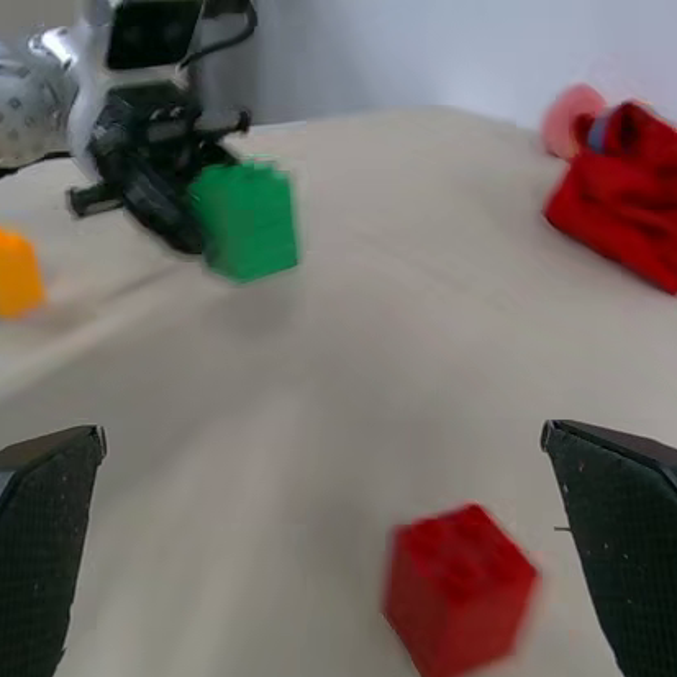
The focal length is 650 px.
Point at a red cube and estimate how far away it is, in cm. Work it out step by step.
Position in the image: (461, 581)
Opposite edges: (418, 522), (500, 658)
Apparent size = sqrt((500 - 418)^2 + (658 - 522)^2) = 159 px
Real size ≈ 4.6 cm
Depth = focal length * real size / apparent size = 650 * 4.6 / 159 = 18.8 cm
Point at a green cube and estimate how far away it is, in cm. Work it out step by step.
Position in the image: (243, 200)
Opposite edges: (235, 165), (261, 278)
Apparent size = sqrt((261 - 235)^2 + (278 - 165)^2) = 116 px
Real size ≈ 5.2 cm
Depth = focal length * real size / apparent size = 650 * 5.2 / 116 = 29.1 cm
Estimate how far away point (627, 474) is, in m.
0.081
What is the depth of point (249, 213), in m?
0.292
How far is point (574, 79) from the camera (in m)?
0.729
